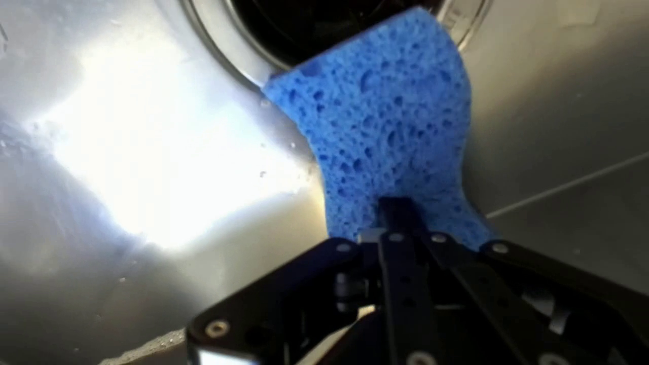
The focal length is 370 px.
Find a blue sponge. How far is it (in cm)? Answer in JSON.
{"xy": [375, 98], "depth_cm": 14.0}
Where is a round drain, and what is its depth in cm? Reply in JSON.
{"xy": [264, 34], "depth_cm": 15.6}
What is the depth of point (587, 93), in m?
0.163
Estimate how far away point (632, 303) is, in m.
0.095
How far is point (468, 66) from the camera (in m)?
0.157
